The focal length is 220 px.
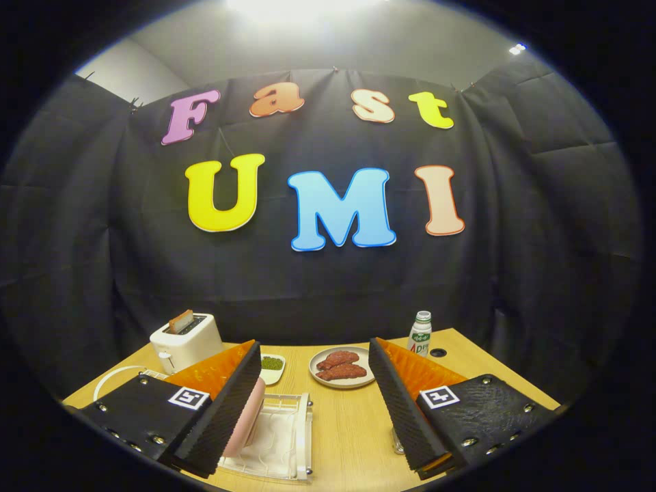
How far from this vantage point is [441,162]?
2.451 feet

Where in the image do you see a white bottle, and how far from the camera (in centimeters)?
(420, 334), 45.1 centimeters

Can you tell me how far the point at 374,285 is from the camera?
2.405ft

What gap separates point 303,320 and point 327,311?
0.09 meters

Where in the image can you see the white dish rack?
[279, 437]

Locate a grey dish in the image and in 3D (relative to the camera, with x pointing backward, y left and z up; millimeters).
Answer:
(344,367), at (-494, -46, -357)

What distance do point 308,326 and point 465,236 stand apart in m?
0.70

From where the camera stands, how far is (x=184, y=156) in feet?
2.25

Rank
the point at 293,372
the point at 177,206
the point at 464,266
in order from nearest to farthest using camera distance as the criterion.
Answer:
the point at 293,372, the point at 177,206, the point at 464,266

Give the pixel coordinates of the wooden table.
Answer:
(354, 424)

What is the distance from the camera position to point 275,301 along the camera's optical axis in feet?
2.33

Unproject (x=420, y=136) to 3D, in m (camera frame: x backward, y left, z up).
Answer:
(-0.747, -0.376, 0.510)

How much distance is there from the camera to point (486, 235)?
2.474ft

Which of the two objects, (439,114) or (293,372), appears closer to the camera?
(293,372)

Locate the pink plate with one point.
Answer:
(244,417)

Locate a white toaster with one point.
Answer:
(186,340)

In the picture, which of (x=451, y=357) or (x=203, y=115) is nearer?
(x=451, y=357)

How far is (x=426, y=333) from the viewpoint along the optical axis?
448mm

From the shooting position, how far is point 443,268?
0.74 meters

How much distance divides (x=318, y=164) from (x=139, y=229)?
75.1cm

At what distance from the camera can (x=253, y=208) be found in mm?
709

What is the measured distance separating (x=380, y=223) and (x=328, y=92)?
0.68m

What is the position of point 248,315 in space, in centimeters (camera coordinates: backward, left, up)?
(-70.1, 27.3, -27.2)
